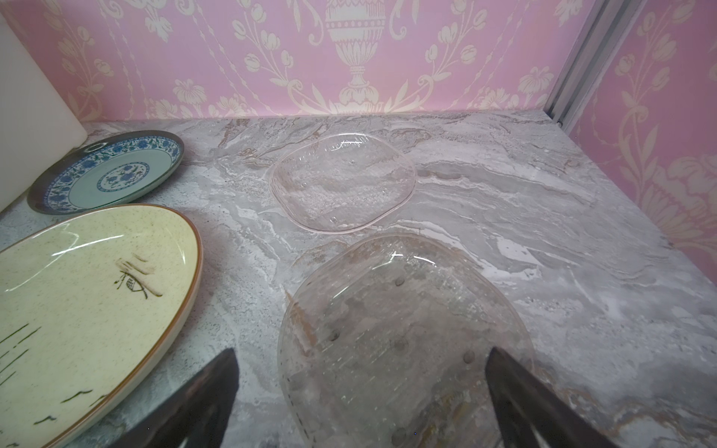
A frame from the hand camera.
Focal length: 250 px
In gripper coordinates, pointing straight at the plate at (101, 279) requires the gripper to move down.
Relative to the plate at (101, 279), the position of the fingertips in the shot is lower.
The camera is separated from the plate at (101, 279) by 209 mm.
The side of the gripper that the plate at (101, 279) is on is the left.
